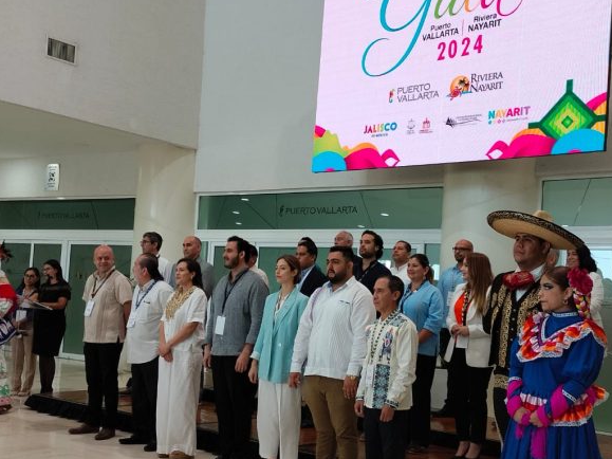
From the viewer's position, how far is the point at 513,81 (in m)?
7.37

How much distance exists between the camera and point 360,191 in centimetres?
938

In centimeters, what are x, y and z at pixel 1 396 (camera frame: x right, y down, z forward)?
(-285, 156, 740)

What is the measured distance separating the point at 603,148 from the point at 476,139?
1.28 meters

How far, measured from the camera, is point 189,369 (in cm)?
595

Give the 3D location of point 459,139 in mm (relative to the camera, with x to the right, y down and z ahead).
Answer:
(1493, -880, 7730)

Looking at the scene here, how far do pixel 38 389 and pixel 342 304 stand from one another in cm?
546

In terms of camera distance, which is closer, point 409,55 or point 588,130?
point 588,130

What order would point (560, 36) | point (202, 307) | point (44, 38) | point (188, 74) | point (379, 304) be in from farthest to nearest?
point (188, 74), point (44, 38), point (560, 36), point (202, 307), point (379, 304)

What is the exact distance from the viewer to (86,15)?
953cm

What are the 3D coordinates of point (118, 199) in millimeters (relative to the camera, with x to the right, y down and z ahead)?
(-2852, -458, 12084)

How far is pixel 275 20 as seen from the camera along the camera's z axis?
1025cm

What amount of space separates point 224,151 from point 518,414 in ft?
25.3

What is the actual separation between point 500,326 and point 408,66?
4498 mm

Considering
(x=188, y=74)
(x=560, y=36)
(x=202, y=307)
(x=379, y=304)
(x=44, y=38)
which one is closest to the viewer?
(x=379, y=304)

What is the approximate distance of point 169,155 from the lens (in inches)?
432

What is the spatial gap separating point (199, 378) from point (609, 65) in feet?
14.1

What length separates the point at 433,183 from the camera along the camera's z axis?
337 inches

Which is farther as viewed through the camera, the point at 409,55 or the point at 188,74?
the point at 188,74

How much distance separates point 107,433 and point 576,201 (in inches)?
190

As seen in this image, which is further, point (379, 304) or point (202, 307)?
point (202, 307)

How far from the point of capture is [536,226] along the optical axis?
3.76 metres

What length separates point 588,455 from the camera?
332 centimetres
